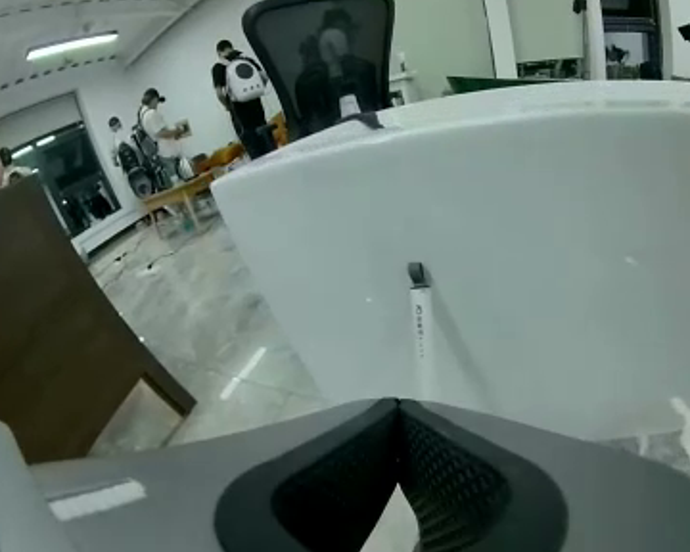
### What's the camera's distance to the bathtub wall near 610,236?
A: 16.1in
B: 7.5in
B

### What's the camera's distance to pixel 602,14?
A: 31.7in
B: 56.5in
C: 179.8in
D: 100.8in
B

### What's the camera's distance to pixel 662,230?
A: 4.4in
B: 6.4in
B

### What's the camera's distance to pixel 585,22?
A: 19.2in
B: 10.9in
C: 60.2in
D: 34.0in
C

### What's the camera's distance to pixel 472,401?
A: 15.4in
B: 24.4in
A

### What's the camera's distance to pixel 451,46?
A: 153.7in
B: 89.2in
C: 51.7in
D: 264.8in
B

